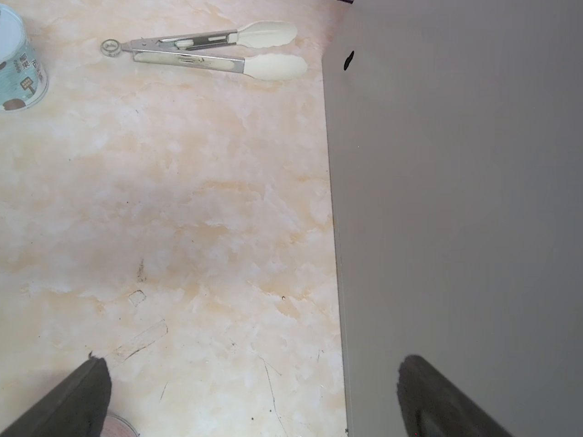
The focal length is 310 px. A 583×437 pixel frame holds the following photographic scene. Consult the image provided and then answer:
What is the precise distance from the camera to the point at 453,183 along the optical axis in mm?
224

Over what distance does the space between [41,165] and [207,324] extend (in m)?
0.220

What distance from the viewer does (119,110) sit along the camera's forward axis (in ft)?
1.045

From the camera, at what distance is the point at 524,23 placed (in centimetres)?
18.9

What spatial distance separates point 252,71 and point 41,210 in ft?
0.934

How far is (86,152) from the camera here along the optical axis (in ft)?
0.954

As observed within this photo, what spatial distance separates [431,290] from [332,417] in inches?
6.14

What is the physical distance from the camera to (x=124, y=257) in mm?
275

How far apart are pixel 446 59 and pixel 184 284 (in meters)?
0.280

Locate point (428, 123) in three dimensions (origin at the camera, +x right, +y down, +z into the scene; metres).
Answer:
(0.103, -0.069, 0.250)

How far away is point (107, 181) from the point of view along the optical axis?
29.0 centimetres

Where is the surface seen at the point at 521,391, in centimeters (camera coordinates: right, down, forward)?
(11.2, 8.0, 17.4)

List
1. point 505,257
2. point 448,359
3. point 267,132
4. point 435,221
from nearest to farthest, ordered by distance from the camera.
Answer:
point 505,257 → point 448,359 → point 435,221 → point 267,132

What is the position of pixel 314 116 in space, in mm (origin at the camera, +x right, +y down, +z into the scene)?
(29, -130, 419)

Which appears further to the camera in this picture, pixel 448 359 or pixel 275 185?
pixel 275 185

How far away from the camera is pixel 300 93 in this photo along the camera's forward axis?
1.389ft

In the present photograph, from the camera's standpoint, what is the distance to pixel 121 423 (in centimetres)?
23.1

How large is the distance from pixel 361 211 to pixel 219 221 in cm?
14.7

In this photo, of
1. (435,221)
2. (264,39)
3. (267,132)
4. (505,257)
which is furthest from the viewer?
(264,39)

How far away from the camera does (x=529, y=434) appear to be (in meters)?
0.170

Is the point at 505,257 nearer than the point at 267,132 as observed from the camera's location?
Yes

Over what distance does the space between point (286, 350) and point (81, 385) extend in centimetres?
24.7

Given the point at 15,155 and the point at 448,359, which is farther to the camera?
the point at 15,155
